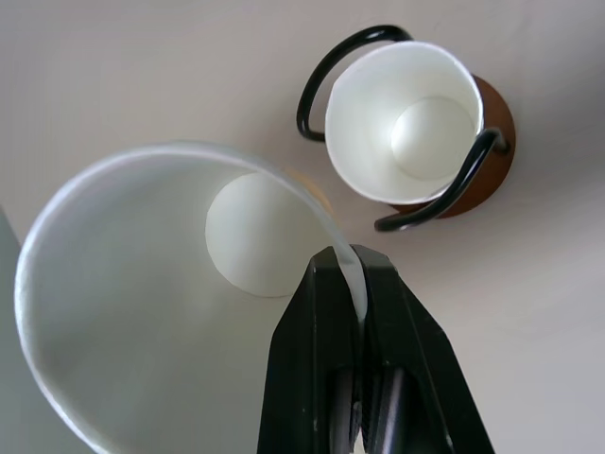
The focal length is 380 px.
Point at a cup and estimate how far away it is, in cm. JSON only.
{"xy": [406, 137], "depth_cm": 26.9}
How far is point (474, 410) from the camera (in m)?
0.057
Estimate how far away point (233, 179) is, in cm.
13.5
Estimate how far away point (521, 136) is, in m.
0.248
